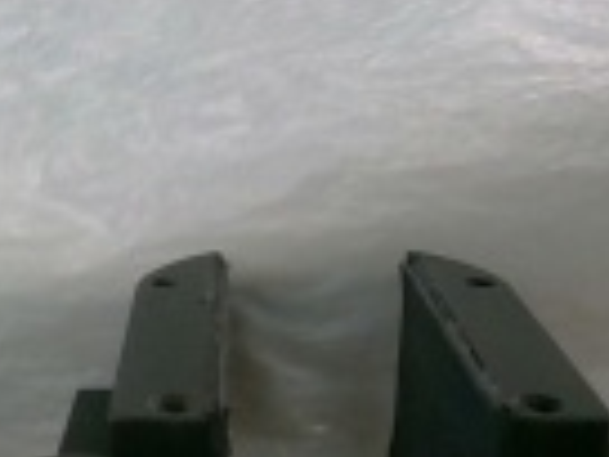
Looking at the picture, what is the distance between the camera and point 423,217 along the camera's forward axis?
0.11 meters

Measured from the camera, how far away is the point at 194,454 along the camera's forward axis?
0.244 ft

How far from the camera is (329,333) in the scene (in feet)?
0.38

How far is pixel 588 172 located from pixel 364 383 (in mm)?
35

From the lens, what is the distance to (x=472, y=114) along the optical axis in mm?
116

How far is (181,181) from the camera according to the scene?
0.12 m

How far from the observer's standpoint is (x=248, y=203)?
11.5 cm

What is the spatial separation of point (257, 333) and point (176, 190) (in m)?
0.02

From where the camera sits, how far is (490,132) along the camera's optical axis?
0.374 feet

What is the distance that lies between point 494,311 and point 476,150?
0.086ft

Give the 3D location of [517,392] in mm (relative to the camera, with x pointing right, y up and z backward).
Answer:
(17, -13, -78)

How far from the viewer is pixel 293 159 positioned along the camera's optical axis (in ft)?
0.39

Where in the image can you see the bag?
(181, 82)

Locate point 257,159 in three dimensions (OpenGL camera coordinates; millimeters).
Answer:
(-6, 8, -119)
